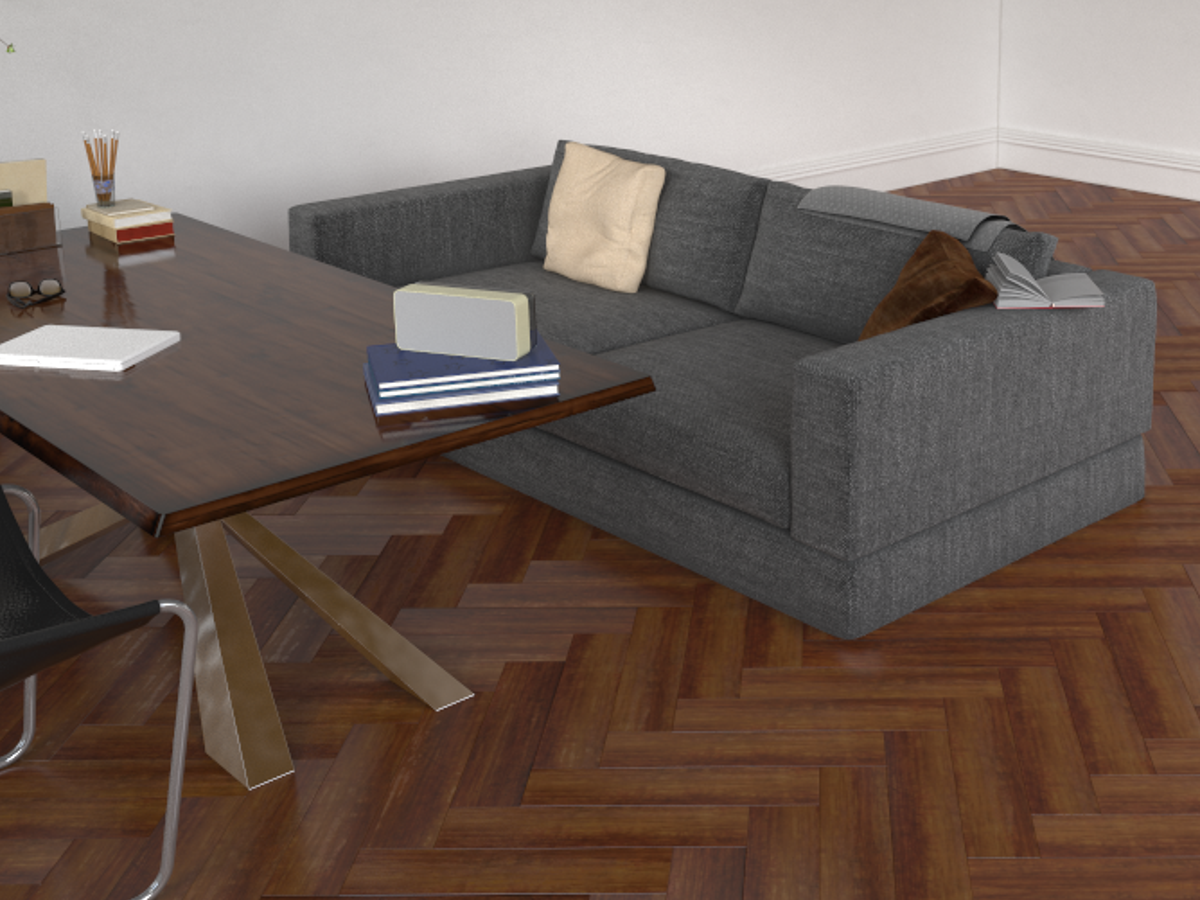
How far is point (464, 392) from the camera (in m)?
3.153
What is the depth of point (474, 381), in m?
3.167
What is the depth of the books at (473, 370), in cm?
317.2
